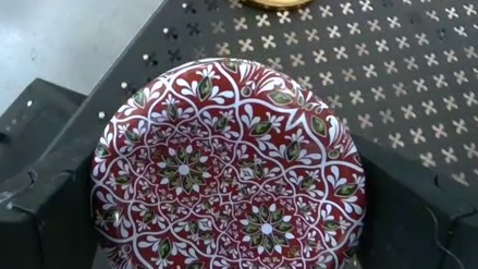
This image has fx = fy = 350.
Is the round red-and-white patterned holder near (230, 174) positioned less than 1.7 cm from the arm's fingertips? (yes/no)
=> no
